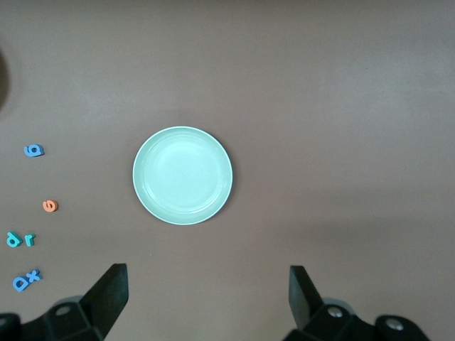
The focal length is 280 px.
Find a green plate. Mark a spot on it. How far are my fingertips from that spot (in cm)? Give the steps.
Where the fingertips would meet: pixel (211, 271), depth: about 16.4 cm
Green plate: pixel (182, 175), depth: about 56.7 cm
Ahead = object depth - fingertip depth = 56.7 - 16.4 = 40.3 cm
Right of the fingertips: about -8.6 cm
Down from the fingertips: about -5.1 cm
Total distance = sqrt(ahead^2 + right^2 + down^2) = sqrt(40.3^2 + (-8.6)^2 + (-5.1)^2) = 41.5 cm
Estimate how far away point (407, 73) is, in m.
0.536
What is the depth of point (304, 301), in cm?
11.9
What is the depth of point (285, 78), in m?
0.542
